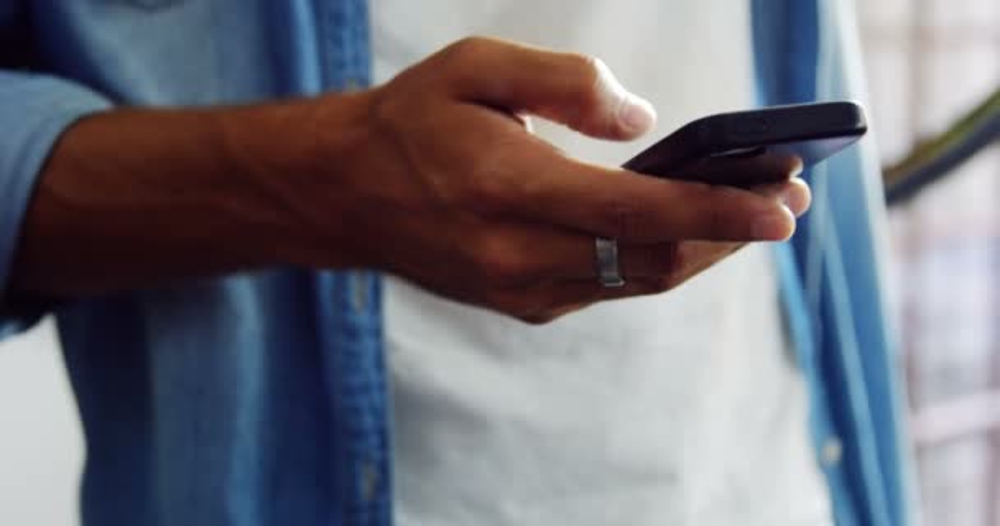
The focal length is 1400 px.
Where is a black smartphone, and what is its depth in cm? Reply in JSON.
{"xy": [754, 143], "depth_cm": 49.5}
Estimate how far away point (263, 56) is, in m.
0.68
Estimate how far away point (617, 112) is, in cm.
54.4
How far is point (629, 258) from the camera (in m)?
0.55
